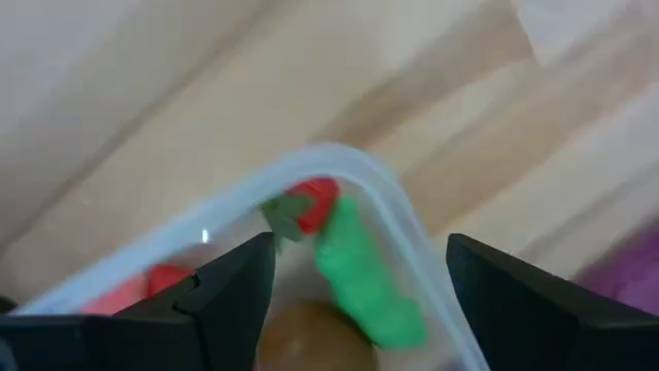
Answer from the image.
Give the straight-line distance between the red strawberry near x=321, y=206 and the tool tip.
0.040 m
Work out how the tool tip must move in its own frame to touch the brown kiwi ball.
left 0.019 m, then down 0.065 m, then forward 0.026 m
